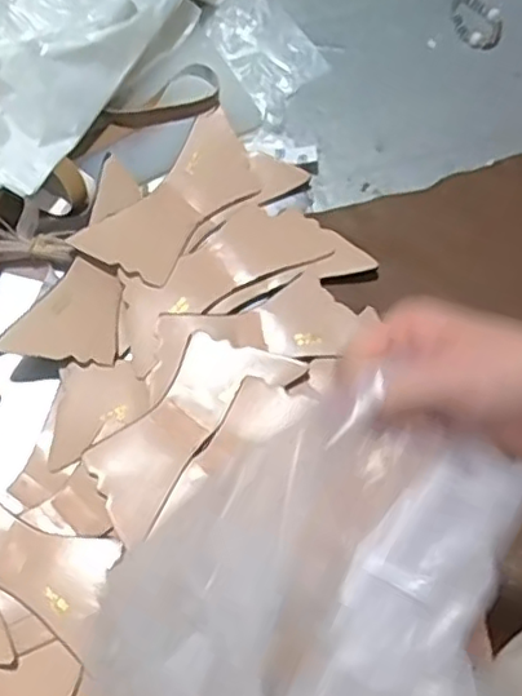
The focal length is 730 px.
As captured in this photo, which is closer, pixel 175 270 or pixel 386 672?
pixel 386 672

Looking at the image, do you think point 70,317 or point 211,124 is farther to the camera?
point 211,124

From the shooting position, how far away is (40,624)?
58.6cm

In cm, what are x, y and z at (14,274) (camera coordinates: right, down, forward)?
(-24.6, -7.4, 71.4)

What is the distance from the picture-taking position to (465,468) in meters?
0.364

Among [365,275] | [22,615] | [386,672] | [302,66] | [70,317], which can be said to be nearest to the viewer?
[386,672]

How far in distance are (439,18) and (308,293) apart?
0.392m

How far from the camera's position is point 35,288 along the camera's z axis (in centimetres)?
71.8

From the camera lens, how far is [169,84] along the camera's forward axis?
77.6 cm

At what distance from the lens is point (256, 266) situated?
0.739m

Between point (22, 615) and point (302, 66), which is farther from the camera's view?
point (302, 66)

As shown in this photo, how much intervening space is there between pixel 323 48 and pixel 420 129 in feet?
0.486

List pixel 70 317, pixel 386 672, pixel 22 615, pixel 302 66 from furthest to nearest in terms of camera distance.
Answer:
pixel 302 66
pixel 70 317
pixel 22 615
pixel 386 672

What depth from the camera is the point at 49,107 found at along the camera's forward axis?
68.6 cm

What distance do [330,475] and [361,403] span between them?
0.164ft

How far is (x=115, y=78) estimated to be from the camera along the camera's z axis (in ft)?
2.437

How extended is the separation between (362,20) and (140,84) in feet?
0.905

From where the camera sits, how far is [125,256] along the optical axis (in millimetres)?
700

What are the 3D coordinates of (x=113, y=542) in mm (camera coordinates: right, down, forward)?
(-129, 170, 622)

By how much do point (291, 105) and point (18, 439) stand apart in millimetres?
460

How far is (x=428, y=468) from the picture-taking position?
364mm

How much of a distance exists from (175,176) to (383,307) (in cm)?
25.0

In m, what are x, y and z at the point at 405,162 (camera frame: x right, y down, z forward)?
(0.153, -0.200, 0.813)
